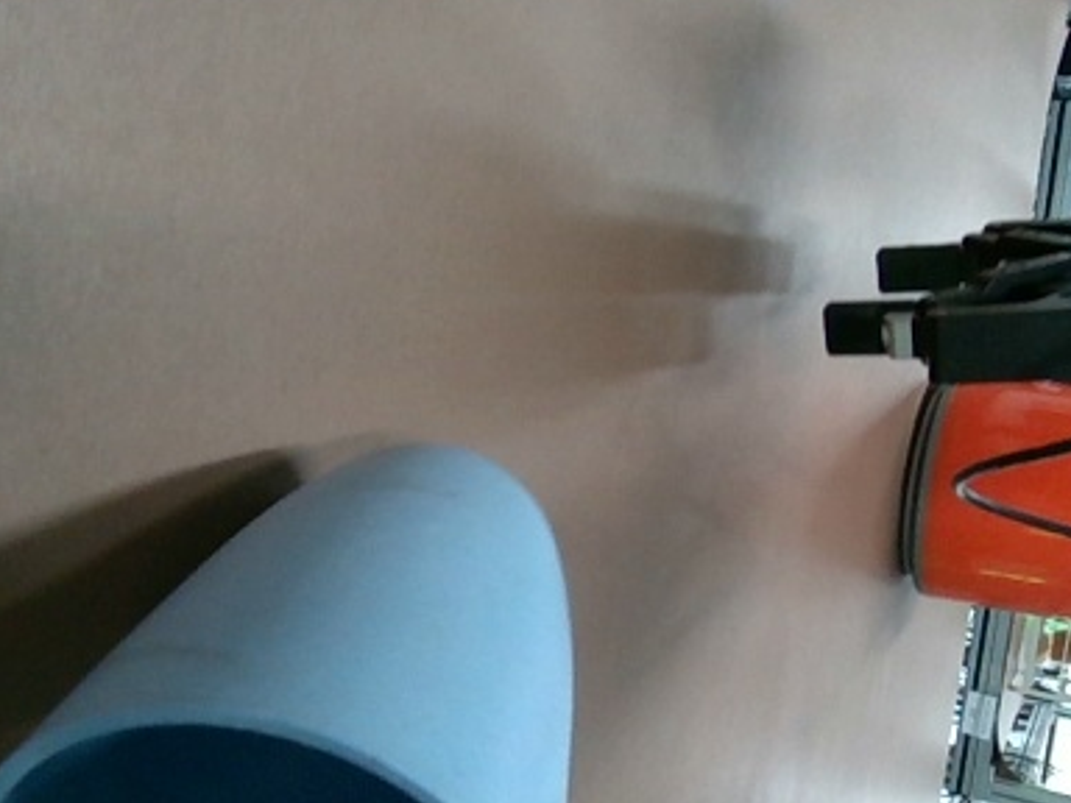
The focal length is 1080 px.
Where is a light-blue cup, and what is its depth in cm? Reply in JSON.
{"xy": [336, 715], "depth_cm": 12.4}
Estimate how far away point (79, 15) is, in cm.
16.0
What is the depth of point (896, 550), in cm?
80.5
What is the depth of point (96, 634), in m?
0.18
